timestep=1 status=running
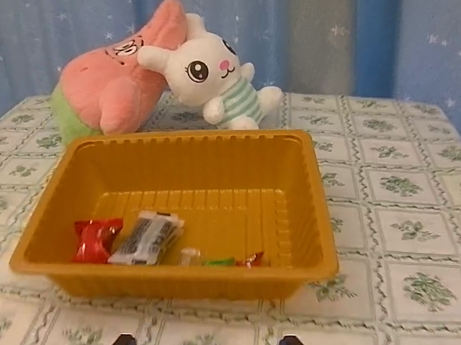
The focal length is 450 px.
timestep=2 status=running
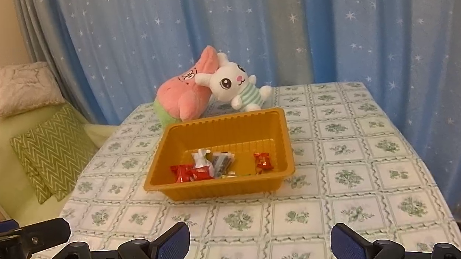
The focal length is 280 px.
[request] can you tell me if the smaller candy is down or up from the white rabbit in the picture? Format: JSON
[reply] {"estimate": "down"}
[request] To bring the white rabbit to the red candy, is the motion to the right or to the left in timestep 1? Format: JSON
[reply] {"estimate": "left"}
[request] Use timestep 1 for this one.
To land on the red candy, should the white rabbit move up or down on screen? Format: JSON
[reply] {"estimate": "down"}
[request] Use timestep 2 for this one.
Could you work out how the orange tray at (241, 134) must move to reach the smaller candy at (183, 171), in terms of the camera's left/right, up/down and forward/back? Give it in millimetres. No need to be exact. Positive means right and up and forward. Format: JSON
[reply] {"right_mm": -111, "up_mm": -80, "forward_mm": -84}
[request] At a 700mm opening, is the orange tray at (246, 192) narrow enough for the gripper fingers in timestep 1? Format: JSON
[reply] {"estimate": true}
